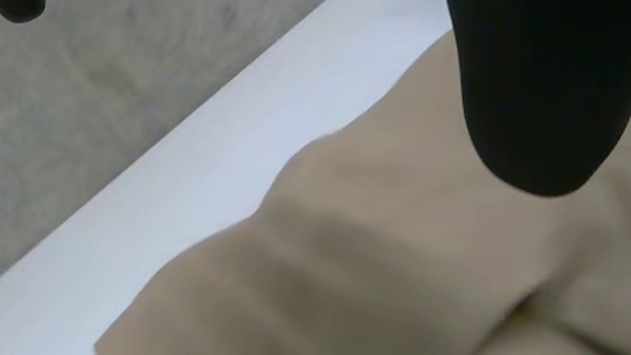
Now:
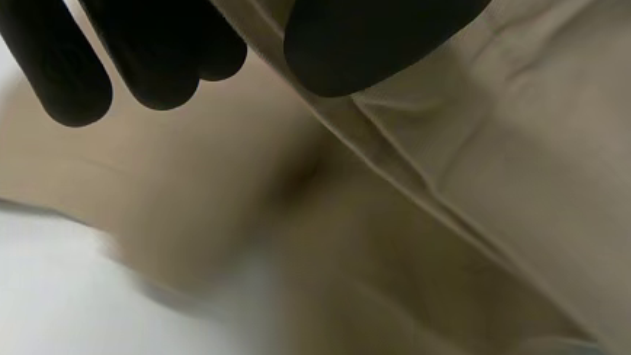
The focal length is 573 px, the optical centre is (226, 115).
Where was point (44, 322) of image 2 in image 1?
out of view
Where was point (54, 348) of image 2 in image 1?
out of view
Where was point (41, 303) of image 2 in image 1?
out of view
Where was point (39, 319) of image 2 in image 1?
out of view
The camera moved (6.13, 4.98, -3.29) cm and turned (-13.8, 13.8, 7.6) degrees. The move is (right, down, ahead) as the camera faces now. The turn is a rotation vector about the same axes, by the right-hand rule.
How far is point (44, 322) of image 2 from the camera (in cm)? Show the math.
In image 1: out of view, so can't triangulate
Depth ≈ 28.2 cm
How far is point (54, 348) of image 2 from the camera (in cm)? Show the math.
In image 1: out of view, so can't triangulate
Depth ≈ 26.9 cm
